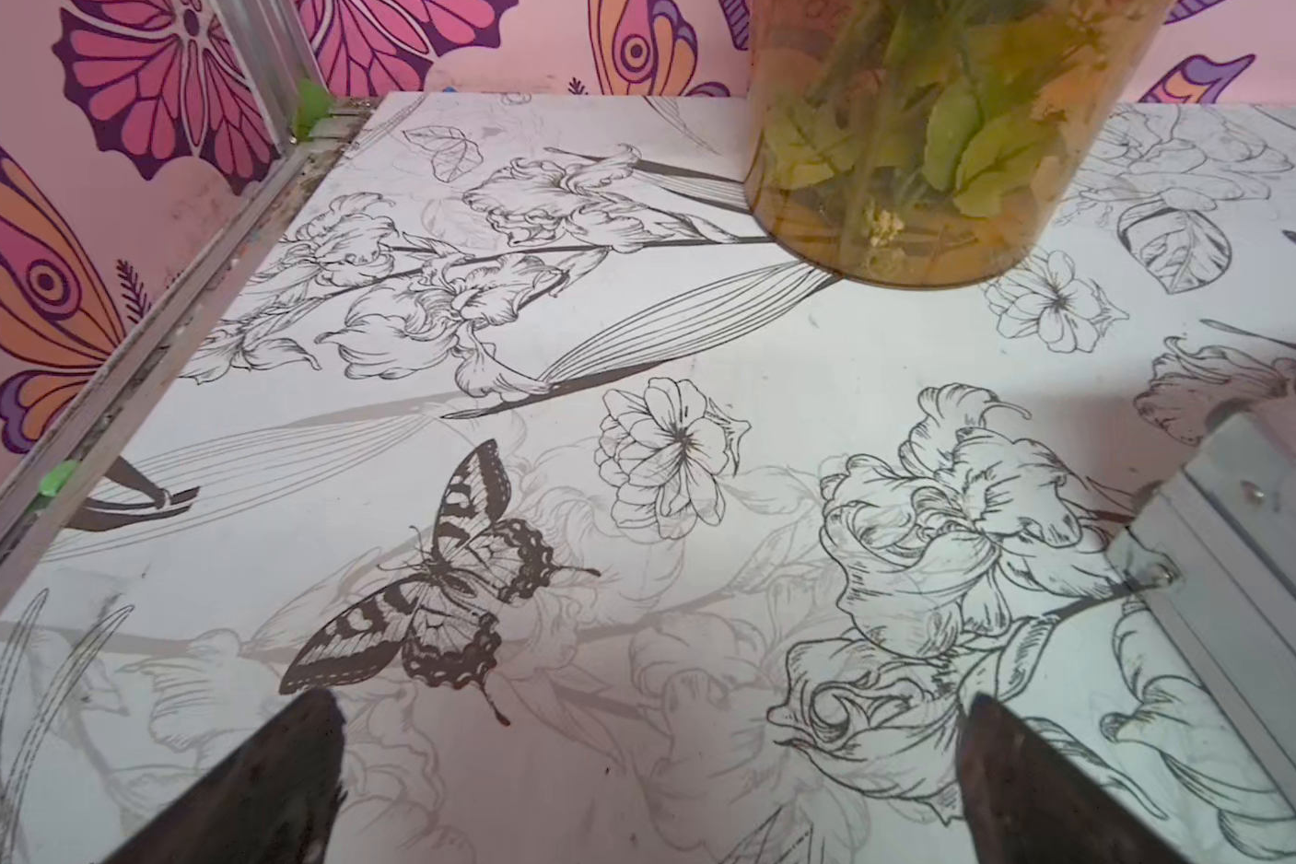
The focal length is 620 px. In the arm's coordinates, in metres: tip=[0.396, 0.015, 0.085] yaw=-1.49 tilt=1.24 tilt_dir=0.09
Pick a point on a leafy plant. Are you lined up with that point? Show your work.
Leafy plant: at (943, 75)
Spot straight below the gripper: (660, 834)
Offset right in the picture ≈ 0.103 m
Offset up in the picture ≈ 0.191 m
Picture right, in the arm's axes = (cos(yaw), sin(yaw)) = (cos(-1.49), sin(-1.49)) = (0.081, -0.997)
Picture up, in the arm's axes = (-sin(yaw), cos(yaw)) = (0.997, 0.081)
Move = offset right × picture right + offset up × picture up = 0.103 × (0.081, -0.997) + 0.191 × (0.997, 0.081) = (0.199, -0.087) m
New position = tip + move = (0.396, 0.015) + (0.199, -0.087) = (0.595, -0.072) m
Length of the move = √(0.199² + (-0.087)²) = 0.217 m
Lined up (within 0.02 m)? 0.217 ≥ 0.02, so no
